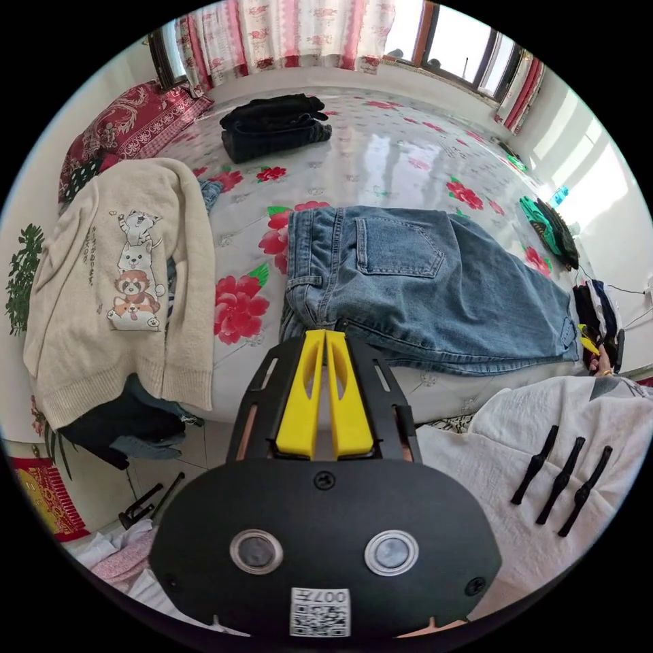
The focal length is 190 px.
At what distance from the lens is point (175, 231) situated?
28.6cm

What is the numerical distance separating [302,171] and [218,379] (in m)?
0.53

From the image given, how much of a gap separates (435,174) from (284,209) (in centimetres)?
50.3

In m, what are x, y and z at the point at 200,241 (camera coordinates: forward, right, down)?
(0.300, -0.249, -0.175)

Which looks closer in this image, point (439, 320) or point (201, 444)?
point (439, 320)

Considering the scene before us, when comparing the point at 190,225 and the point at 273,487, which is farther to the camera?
the point at 190,225

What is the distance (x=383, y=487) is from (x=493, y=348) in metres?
0.38

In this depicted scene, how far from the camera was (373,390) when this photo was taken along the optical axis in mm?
80

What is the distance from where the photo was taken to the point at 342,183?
0.39 m

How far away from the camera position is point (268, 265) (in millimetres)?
321

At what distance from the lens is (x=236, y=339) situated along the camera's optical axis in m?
0.29

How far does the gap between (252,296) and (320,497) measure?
31.4 cm

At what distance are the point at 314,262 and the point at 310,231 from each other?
60mm

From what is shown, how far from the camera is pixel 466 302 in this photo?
0.958 feet

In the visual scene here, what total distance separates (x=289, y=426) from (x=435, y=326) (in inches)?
10.69

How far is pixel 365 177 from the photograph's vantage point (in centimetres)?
39.6

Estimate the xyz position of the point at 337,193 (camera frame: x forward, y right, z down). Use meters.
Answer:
(0.374, 0.020, -0.318)

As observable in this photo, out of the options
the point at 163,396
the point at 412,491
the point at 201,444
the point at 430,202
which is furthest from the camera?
the point at 201,444

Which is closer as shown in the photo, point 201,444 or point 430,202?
point 430,202

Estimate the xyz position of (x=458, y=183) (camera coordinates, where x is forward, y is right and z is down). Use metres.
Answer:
(0.426, 0.429, -0.487)

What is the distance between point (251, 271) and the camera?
319 millimetres

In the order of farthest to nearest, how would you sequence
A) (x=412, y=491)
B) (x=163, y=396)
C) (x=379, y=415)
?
(x=163, y=396)
(x=379, y=415)
(x=412, y=491)

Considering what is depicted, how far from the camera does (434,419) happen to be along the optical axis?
11.31 inches
